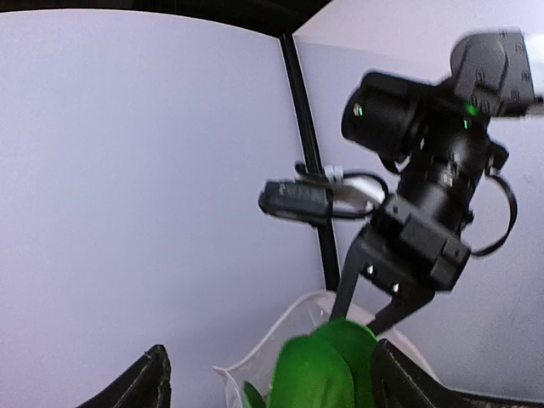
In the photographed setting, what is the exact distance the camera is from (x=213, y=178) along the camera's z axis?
2.019 ft

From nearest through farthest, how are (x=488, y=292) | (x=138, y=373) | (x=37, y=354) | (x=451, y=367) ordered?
(x=138, y=373) → (x=37, y=354) → (x=488, y=292) → (x=451, y=367)

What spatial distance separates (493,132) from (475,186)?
0.355 m

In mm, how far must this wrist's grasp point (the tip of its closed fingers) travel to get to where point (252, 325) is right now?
557

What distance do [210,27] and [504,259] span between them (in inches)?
33.67

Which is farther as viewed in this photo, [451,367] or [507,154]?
[451,367]

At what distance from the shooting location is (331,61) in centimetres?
68.6

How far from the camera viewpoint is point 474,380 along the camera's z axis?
1.404 ft

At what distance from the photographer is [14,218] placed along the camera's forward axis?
381 mm

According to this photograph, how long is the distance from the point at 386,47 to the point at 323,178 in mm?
538

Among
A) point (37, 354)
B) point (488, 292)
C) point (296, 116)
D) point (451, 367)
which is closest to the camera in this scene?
point (37, 354)

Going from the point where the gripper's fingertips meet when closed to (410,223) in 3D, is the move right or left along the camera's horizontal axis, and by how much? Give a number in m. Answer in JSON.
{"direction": "right", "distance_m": 0.079}

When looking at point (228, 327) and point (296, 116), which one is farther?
point (296, 116)

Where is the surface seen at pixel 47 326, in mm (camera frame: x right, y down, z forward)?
(-384, 215, 384)

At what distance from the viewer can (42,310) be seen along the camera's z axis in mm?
385

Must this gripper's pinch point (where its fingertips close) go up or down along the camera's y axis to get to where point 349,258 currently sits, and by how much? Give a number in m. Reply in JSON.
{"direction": "up", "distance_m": 0.019}

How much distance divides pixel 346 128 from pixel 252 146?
45.9 cm

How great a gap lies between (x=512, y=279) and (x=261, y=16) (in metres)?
2.591

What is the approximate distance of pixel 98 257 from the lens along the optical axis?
46.2 cm

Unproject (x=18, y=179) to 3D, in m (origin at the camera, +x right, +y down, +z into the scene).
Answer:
(-0.443, -0.045, 0.393)

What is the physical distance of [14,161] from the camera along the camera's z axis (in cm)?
39.0

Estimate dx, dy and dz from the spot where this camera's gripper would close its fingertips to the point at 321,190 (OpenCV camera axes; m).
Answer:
(0.036, -0.064, 0.103)

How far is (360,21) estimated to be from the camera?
586 millimetres

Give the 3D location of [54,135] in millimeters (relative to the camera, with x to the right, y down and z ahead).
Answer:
(-394, -130, 439)

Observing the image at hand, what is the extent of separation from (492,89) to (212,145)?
553mm

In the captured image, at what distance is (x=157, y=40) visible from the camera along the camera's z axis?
57.9 cm
